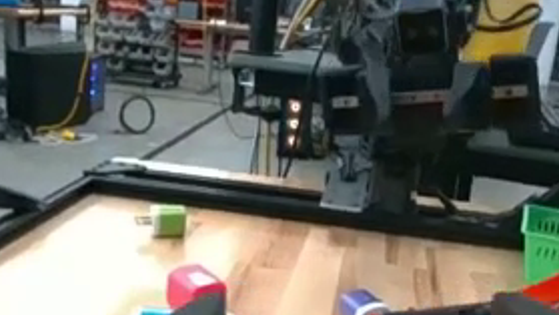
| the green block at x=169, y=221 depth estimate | 27 inches. |
